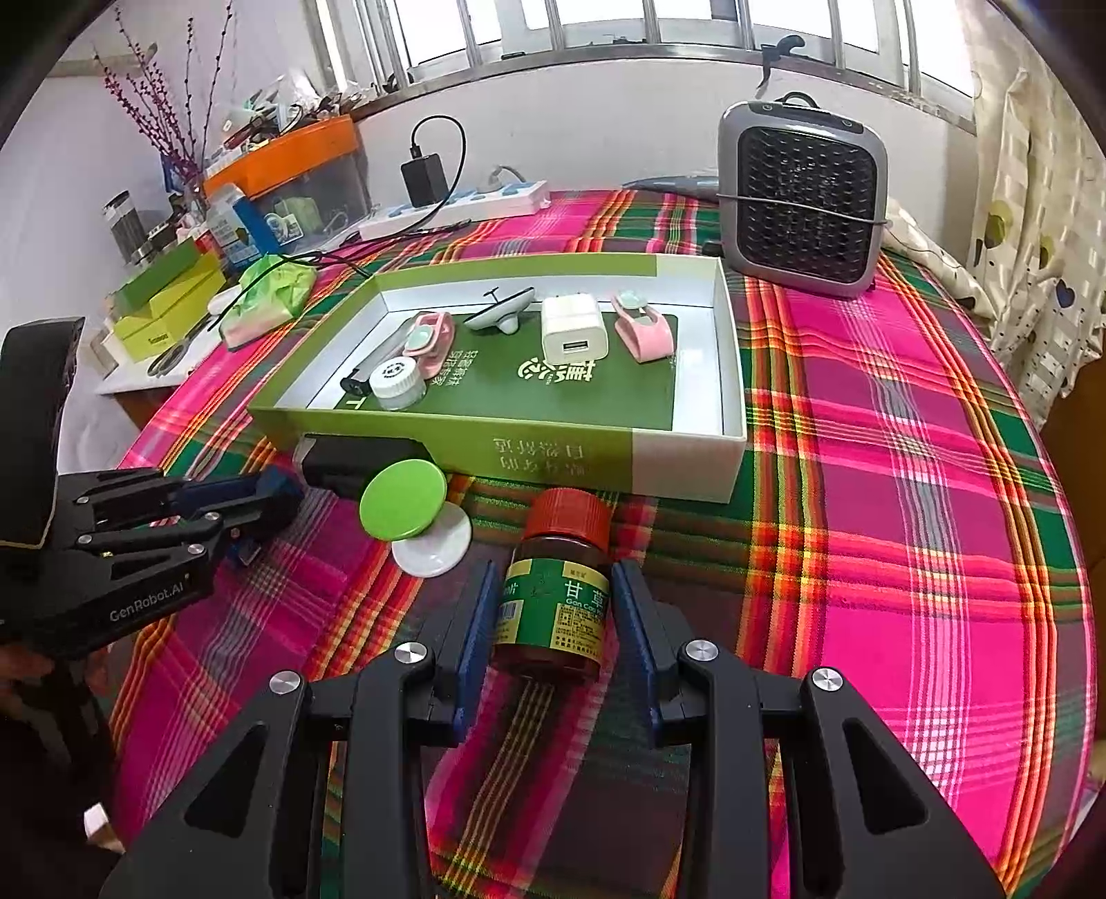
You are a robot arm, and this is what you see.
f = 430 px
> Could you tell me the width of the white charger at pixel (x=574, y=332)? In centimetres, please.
3.1 cm
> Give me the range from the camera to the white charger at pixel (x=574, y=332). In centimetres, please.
20.3 cm
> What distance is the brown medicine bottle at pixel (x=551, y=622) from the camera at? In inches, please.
4.1 in
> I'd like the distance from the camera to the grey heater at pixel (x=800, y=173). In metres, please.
0.180 m
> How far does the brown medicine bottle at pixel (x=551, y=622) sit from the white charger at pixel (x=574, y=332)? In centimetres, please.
14.5 cm
